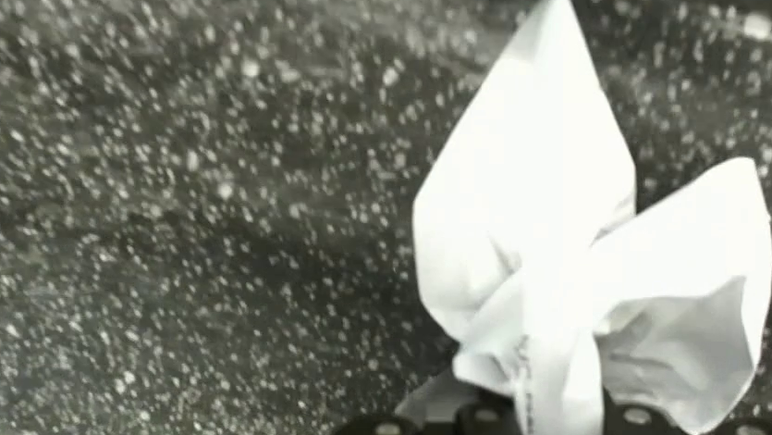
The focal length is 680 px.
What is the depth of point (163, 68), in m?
0.154
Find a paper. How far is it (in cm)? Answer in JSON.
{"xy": [591, 297], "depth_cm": 13.5}
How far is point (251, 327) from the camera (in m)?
0.195
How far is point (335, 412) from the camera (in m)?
0.208
